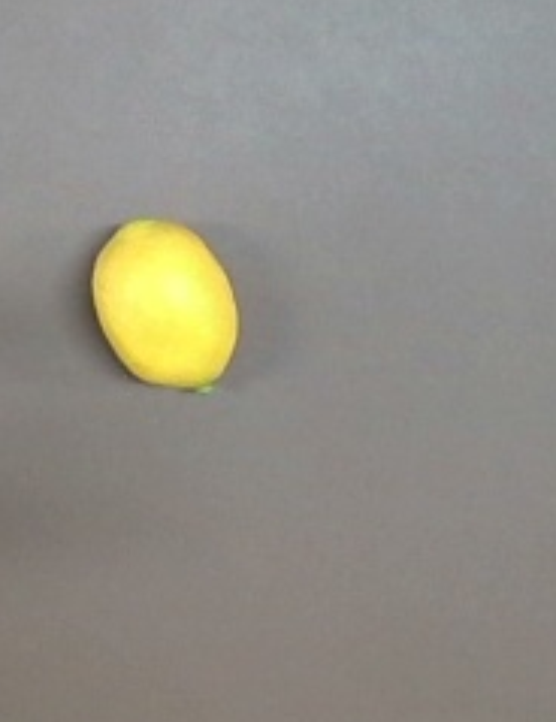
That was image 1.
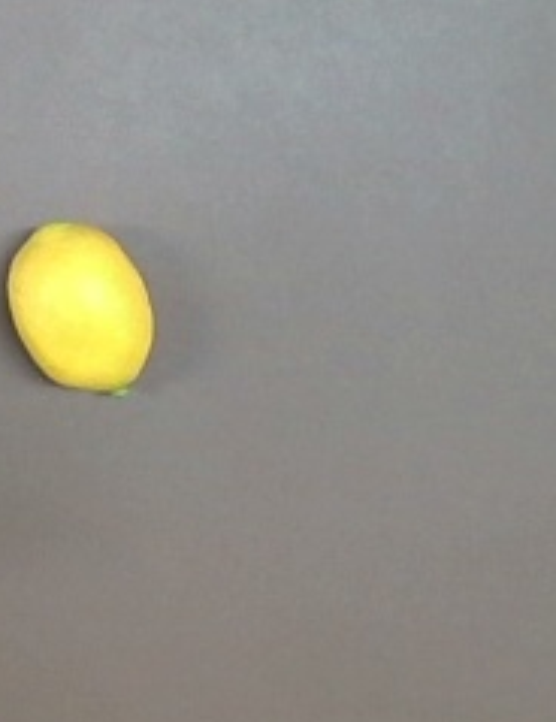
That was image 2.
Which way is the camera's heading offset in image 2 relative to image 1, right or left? right
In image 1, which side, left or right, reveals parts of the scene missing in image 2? left
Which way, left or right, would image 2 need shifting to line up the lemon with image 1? right
